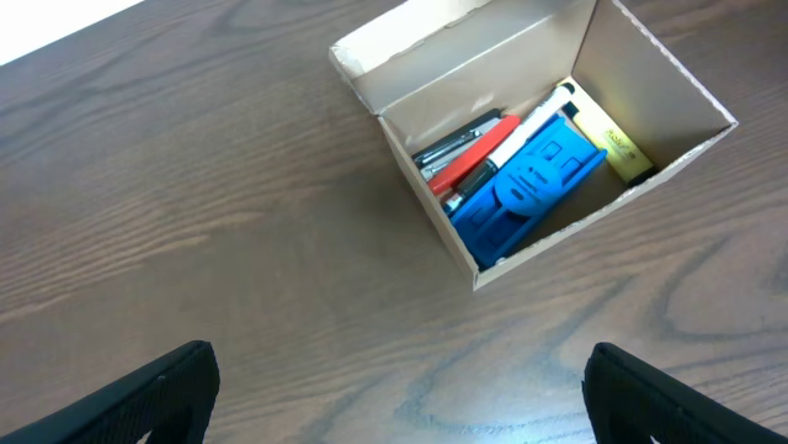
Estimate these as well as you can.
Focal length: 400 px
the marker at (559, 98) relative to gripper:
right: 14.4 centimeters, then up: 1.6 centimeters, then forward: 29.5 centimeters
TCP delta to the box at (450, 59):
right: 3.9 centimeters, then up: 5.0 centimeters, then forward: 24.6 centimeters
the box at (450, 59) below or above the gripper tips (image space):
above
